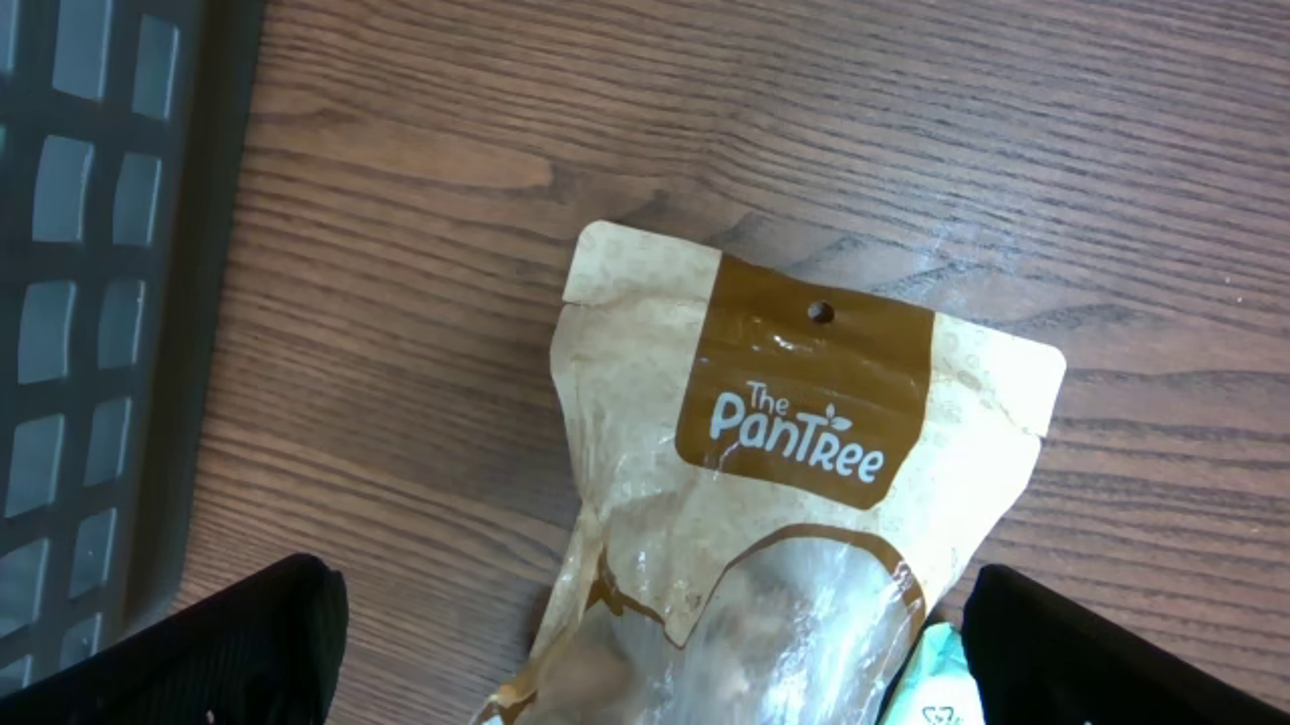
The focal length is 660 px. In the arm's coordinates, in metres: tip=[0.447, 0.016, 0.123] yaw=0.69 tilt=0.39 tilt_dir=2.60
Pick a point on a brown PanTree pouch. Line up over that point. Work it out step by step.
Brown PanTree pouch: pixel (809, 421)
Where the gripper would land: (686, 458)
Gap right in the image ≈ 0.033 m
Gap up in the image ≈ 0.010 m
Image right, in the arm's axes = (cos(yaw), sin(yaw)) = (cos(0.69), sin(0.69)) = (0.771, 0.637)
Image up, in the arm's axes = (-sin(yaw), cos(yaw)) = (-0.637, 0.771)
Move = gap right * image right + gap up * image up = 0.033 * (0.771, 0.637) + 0.010 * (-0.637, 0.771) = (0.019, 0.029) m
Goal = tip + move = (0.447, 0.016) + (0.019, 0.029) = (0.466, 0.045) m
Length of the move = sqrt(0.019^2 + 0.029^2) = 0.035 m
Lined up already (within 0.02 m)? 0.035 >= 0.02, so no
